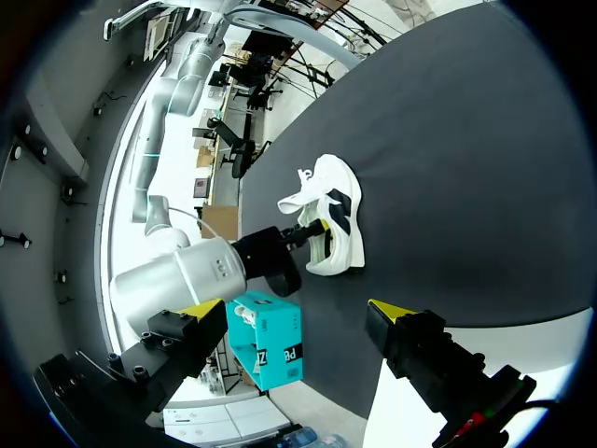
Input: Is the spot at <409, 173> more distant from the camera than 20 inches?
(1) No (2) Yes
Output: 1
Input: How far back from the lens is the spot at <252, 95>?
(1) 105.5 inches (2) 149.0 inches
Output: 1
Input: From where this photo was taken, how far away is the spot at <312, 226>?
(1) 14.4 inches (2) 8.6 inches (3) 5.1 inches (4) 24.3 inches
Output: 1
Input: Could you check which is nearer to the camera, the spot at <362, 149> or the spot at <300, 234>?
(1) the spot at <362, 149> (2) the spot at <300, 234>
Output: 2
